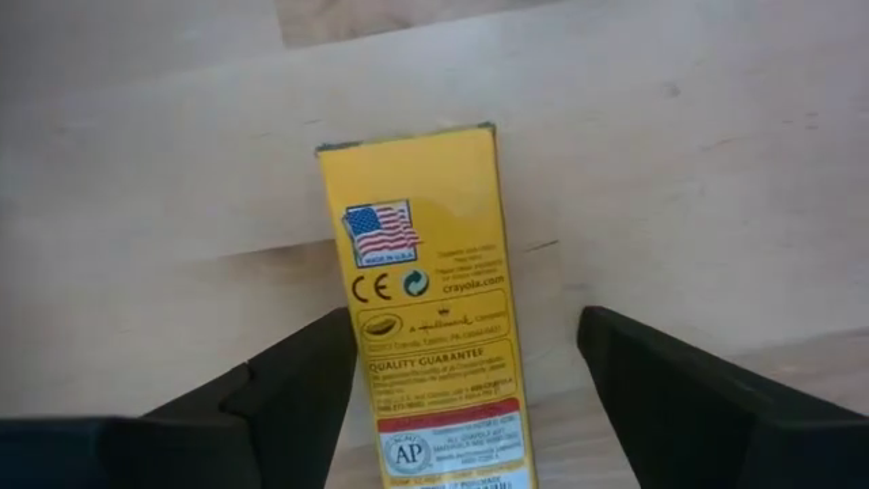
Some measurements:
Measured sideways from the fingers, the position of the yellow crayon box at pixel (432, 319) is 1.1 centimetres left.
